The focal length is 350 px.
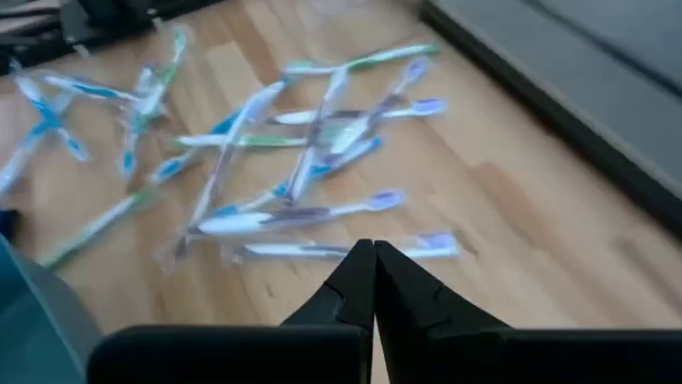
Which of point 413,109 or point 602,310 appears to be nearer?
point 602,310

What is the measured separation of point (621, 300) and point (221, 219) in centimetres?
32.1

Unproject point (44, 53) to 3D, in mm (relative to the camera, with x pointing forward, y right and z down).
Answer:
(478, -403, -187)

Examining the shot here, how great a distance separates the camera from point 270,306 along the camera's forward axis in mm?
283

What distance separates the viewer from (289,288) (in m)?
0.289

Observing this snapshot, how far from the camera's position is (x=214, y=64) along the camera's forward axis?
1.478 feet

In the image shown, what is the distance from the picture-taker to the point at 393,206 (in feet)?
1.054

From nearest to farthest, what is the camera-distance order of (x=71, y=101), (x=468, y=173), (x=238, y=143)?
1. (x=468, y=173)
2. (x=238, y=143)
3. (x=71, y=101)

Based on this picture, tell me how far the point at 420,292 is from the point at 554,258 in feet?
0.879

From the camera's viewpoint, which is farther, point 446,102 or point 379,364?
point 446,102

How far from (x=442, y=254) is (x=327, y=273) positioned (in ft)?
0.313

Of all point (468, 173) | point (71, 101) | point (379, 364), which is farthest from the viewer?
point (71, 101)

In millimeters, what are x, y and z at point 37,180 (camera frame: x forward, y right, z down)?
(372, -322, -13)

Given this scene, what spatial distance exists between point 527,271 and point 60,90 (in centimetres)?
56.0

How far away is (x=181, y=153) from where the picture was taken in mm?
372

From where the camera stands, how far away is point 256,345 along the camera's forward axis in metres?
0.035

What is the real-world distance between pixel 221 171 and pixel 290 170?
7.2 centimetres

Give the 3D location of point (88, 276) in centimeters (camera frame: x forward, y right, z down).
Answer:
(30.9, -22.2, 7.5)

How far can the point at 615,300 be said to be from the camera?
0.265 m

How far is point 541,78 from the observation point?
14.53 inches

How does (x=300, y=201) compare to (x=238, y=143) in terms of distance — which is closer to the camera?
(x=300, y=201)

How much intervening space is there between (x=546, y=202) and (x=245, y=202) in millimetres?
273

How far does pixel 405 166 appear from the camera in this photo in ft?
1.126
